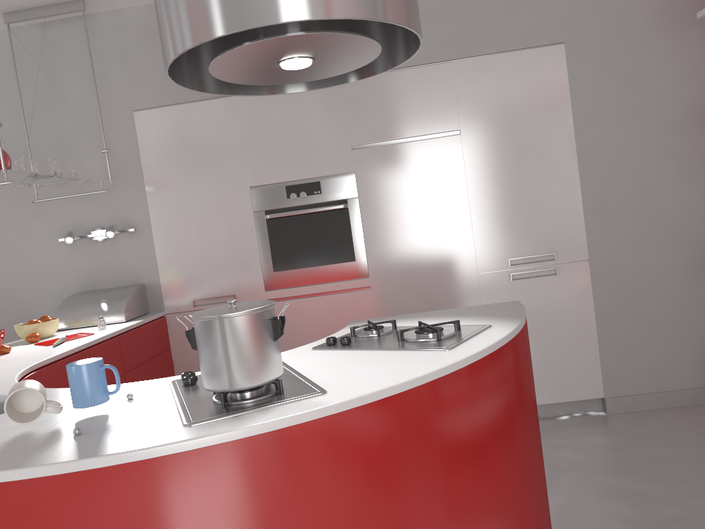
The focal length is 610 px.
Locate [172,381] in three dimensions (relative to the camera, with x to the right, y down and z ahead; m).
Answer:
(-0.47, 0.31, 1.60)

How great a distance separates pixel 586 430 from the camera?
3189 millimetres

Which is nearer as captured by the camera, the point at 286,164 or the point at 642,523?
the point at 642,523

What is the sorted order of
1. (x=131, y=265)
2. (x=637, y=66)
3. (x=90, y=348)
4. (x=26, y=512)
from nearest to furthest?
(x=26, y=512)
(x=90, y=348)
(x=637, y=66)
(x=131, y=265)

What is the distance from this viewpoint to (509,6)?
3258 millimetres

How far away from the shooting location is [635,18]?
3215 millimetres

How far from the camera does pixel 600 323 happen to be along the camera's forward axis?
132 inches

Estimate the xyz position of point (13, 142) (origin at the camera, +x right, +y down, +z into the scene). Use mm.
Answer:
(-1954, -704, 3519)

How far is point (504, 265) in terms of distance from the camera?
132 inches

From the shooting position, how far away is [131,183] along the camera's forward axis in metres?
3.49

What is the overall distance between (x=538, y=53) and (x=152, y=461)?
2949mm

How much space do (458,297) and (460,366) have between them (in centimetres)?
199

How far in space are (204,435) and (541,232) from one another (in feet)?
8.55

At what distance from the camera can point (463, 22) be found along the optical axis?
328 centimetres

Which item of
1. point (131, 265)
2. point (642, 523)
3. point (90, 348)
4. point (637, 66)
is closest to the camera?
point (642, 523)

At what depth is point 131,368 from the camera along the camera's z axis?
9.91 feet

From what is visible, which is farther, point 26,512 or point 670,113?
point 670,113

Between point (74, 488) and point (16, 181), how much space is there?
2.07 meters

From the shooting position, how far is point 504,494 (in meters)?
1.55

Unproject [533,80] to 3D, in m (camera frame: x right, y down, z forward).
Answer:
(0.97, -0.99, 3.28)

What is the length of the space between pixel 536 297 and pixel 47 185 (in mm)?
2607

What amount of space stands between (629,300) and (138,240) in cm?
276

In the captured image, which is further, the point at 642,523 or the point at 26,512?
the point at 642,523
